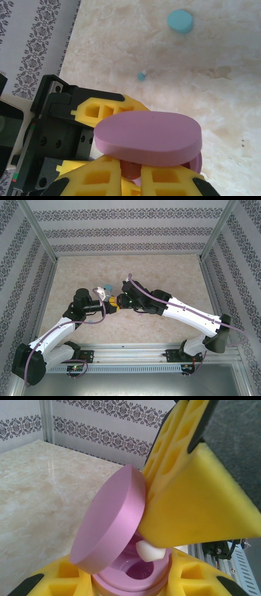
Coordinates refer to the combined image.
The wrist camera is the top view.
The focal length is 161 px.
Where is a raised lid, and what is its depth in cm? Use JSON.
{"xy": [149, 137], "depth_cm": 7.7}
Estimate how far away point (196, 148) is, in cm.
7.1
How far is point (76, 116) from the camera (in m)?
0.115
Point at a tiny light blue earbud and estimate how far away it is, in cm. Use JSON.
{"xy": [141, 76], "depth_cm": 38.9}
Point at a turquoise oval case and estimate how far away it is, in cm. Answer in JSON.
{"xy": [180, 21], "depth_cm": 34.8}
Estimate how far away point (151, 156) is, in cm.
6.9
